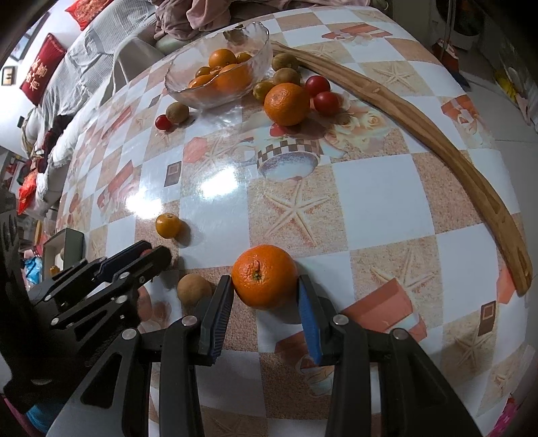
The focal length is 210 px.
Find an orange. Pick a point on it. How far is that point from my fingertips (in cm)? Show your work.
Where the fingertips would meet: pixel (265, 286), depth ≈ 12.9 cm
Orange: pixel (264, 273), depth ≈ 10.5 cm
Ahead = object depth - fingertip depth = 10.5 - 12.9 = -2.4 cm
Right of the fingertips ≈ -0.1 cm
Down from the fingertips ≈ -1.4 cm
Total distance = sqrt(ahead^2 + right^2 + down^2) = sqrt((-2.4)^2 + (-0.1)^2 + (-1.4)^2) = 2.8 cm
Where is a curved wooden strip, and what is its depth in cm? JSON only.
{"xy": [419, 128], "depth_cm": 11.0}
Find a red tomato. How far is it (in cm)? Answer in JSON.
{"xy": [325, 102], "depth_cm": 13.4}
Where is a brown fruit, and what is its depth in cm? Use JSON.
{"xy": [193, 287], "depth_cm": 13.4}
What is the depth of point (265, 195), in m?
0.150
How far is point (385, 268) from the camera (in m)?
0.114
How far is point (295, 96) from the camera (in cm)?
12.7
